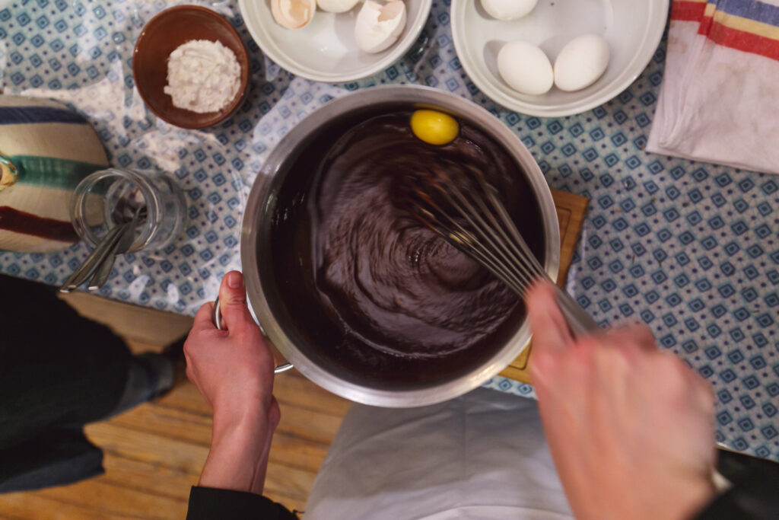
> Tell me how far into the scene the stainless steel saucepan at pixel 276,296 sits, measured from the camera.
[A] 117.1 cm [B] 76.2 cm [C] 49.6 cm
[C]
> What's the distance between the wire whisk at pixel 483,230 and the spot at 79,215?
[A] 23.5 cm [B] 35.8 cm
[B]
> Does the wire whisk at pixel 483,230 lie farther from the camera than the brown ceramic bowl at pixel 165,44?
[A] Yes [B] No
[B]
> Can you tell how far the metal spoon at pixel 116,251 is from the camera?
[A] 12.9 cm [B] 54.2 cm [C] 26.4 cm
[B]
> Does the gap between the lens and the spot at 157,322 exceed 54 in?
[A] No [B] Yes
[A]
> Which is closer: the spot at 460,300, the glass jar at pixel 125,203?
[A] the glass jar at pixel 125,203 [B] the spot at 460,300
[B]
